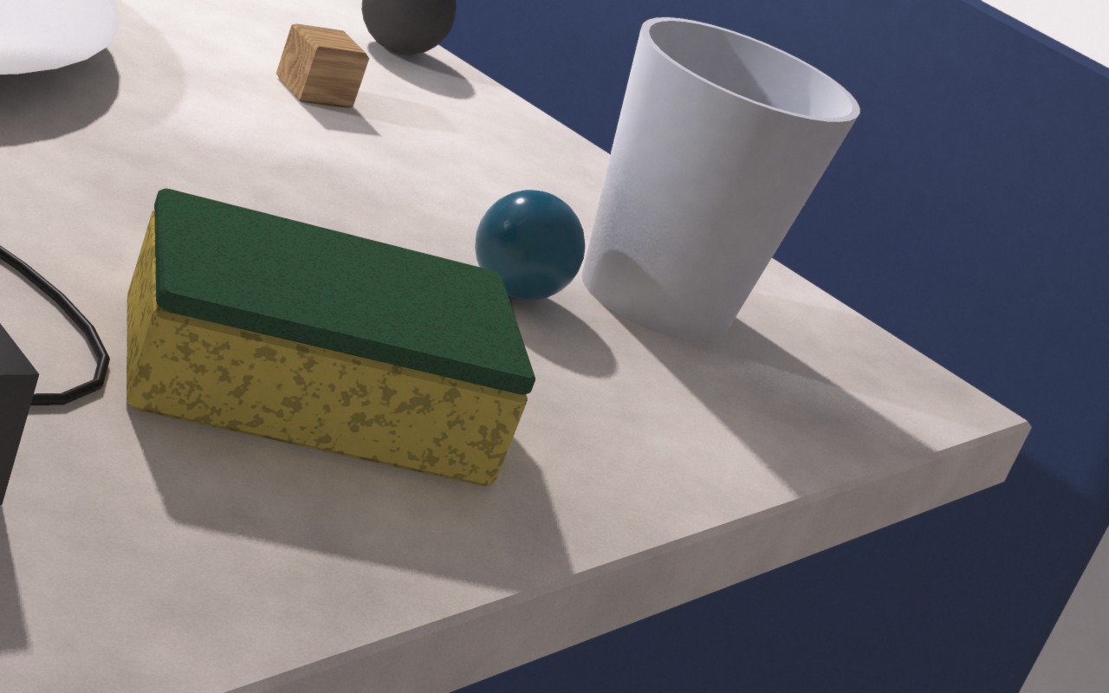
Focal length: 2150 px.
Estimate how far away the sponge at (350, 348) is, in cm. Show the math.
Physical span ≈ 12.7 cm
Endpoints: (127, 293), (528, 393)
Span in the image = √((528 − 127)² + (393 − 293)²) = 413 px
Depth = focal length × physical span / span in the image = 2150 × 12.7 / 413 = 66.1 cm
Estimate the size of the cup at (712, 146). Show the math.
Physical span ≈ 12.1 cm
Endpoints: (626, 318), (764, 43)
Span in the image = √((764 − 626)² + (318 − 43)²) = 308 px
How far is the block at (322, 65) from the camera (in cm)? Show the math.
Physical span ≈ 3.4 cm
Endpoints: (283, 53), (361, 78)
Span in the image = √((361 − 283)² + (78 − 53)²) = 82 px
Depth = focal length × physical span / span in the image = 2150 × 3.4 / 82 = 89.1 cm
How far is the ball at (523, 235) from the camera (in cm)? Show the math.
Physical span ≈ 3.9 cm
Endpoints: (492, 204), (570, 282)
Span in the image = √((570 − 492)² + (282 − 204)²) = 110 px
Depth = focal length × physical span / span in the image = 2150 × 3.9 / 110 = 76.2 cm
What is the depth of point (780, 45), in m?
1.03
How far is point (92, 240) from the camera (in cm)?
70.0
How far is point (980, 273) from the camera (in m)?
0.98
